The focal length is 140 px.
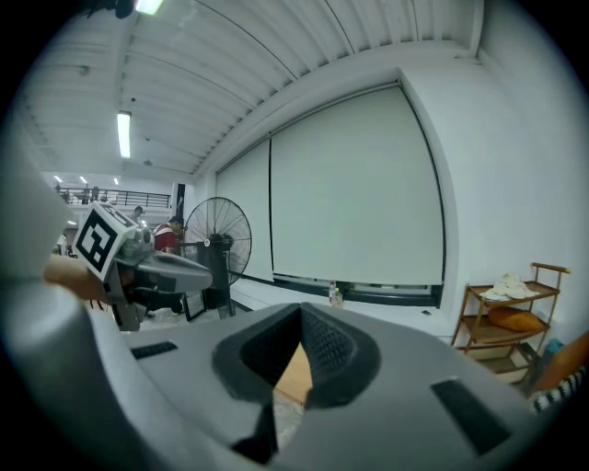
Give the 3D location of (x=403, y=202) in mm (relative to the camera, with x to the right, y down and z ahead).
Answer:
(858, -264, 984)

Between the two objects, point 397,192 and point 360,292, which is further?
point 360,292

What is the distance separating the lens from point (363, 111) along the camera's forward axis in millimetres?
1100

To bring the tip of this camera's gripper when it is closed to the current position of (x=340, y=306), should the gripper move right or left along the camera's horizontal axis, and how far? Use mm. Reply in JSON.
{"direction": "right", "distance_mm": 388}

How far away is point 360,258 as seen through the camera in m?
1.193

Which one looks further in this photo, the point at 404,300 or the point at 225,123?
the point at 225,123

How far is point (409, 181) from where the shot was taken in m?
0.946

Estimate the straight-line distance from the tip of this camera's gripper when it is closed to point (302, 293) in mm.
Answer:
1669

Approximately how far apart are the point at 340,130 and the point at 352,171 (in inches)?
20.61

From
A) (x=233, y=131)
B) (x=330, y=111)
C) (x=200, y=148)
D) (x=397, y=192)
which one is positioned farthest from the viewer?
(x=200, y=148)

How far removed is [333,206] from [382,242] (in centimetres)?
55.9

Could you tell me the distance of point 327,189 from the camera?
53.80 inches

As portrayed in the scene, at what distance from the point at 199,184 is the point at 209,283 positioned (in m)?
3.963

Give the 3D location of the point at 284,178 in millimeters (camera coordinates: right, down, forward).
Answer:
(-180, -712, 1675)

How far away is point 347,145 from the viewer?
1.229 m

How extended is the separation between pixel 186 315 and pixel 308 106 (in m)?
3.194

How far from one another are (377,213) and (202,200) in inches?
134.00

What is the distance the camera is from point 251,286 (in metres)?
2.076

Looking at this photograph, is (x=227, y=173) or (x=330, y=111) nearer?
(x=330, y=111)

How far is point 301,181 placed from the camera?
1.539 meters

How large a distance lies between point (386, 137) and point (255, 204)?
1816mm

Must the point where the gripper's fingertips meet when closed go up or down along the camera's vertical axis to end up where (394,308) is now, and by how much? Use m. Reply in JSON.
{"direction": "down", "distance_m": 0.612}

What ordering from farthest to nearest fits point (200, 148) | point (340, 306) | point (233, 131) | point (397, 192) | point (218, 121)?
point (200, 148), point (233, 131), point (218, 121), point (340, 306), point (397, 192)

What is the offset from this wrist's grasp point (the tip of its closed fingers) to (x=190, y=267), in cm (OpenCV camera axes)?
(-14.7, -0.7, 6.1)

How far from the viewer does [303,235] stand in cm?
153.0

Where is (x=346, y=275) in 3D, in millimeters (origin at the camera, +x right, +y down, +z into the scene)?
(447, 386, 1263)

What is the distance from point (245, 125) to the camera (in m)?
1.794
